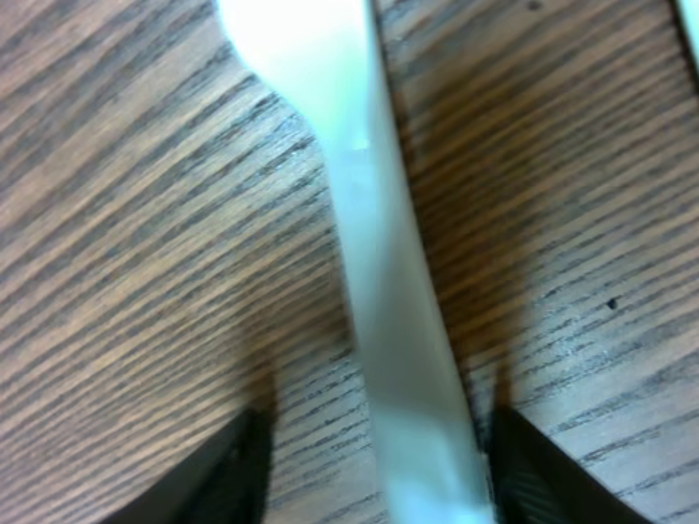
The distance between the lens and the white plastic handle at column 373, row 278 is 82 millimeters.
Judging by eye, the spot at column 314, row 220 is 84 millimeters from the camera.
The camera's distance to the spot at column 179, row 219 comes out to 87 millimeters.
